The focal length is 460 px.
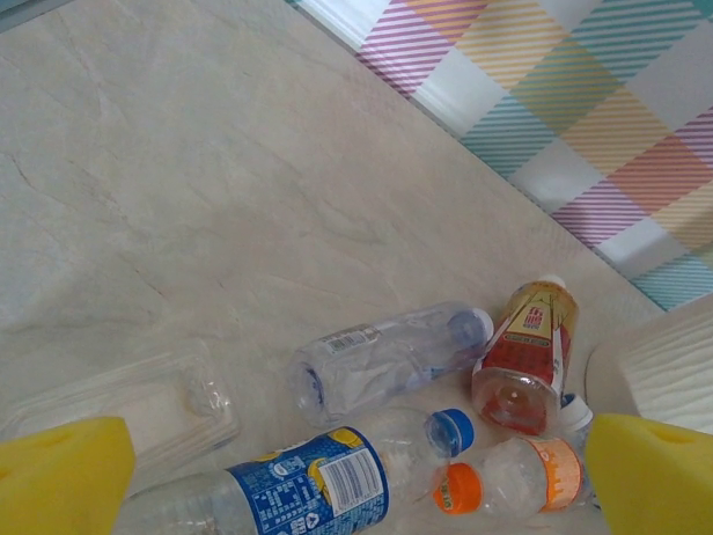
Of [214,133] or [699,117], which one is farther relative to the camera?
[699,117]

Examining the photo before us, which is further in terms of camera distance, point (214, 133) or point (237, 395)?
point (214, 133)

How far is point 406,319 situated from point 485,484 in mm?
126

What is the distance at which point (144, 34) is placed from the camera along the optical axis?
384 millimetres

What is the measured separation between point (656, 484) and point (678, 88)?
1.864 feet

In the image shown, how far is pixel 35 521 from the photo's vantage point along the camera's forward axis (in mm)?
67

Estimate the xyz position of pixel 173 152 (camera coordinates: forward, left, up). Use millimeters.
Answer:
(345, 140, 88)

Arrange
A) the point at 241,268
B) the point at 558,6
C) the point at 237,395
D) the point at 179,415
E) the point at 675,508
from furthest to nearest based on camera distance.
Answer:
1. the point at 558,6
2. the point at 241,268
3. the point at 237,395
4. the point at 179,415
5. the point at 675,508

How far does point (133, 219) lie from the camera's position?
11.90 inches

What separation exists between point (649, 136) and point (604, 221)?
0.436 feet

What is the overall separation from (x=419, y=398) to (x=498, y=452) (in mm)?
69

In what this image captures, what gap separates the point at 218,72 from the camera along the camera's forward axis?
411 mm

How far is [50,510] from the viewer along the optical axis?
0.229 feet

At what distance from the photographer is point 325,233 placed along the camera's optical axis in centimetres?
39.0

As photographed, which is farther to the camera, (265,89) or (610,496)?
(265,89)

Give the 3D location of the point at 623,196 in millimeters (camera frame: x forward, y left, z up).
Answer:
(601, -354, 94)

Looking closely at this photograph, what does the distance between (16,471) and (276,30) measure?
0.51m

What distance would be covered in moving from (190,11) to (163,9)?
27 millimetres

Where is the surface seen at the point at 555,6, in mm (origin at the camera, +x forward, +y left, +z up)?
(472, -208, 273)

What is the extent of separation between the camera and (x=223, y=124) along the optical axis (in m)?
0.39

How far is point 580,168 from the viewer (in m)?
0.59

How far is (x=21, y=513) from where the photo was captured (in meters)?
0.06

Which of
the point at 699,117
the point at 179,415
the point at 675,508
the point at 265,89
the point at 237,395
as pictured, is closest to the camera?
the point at 675,508
